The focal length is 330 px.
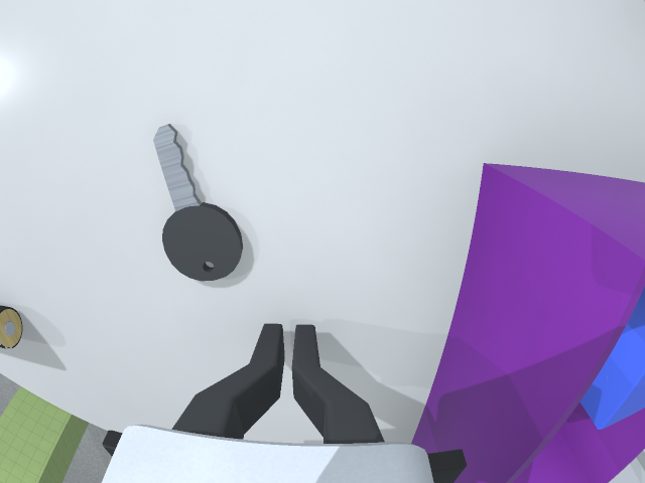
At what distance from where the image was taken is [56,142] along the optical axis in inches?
3.33

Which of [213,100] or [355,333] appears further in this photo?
[355,333]

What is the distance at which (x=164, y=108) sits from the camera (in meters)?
0.084

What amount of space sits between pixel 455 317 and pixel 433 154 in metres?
0.063

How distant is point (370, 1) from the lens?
7.4 cm

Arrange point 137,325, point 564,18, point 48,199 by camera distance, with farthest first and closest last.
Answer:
point 137,325
point 48,199
point 564,18

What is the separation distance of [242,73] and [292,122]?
0.065 feet

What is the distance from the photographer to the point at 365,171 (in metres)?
0.095

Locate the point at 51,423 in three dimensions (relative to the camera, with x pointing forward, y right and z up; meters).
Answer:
(0.774, -0.954, -0.642)

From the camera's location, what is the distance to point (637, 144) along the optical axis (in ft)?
0.299

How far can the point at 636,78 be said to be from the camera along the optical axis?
0.259ft

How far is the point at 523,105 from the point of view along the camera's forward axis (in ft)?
0.284

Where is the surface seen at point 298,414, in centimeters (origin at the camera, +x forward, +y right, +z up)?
(14.4, -1.1, -8.2)

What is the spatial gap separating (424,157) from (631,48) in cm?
10.5

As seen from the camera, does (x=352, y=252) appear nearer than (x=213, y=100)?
No

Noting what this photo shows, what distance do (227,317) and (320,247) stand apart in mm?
45

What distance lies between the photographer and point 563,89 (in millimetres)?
84
